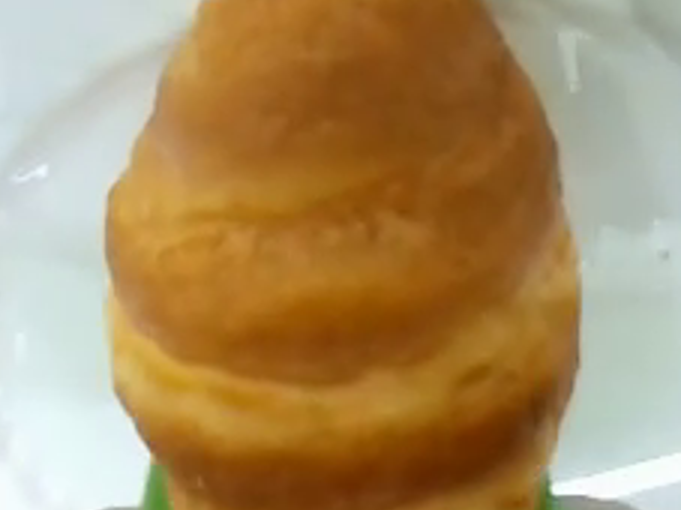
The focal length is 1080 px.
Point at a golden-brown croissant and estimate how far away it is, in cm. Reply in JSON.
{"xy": [343, 280], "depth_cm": 9.3}
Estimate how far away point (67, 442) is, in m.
0.166
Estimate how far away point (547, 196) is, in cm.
10.1
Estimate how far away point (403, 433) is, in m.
0.098
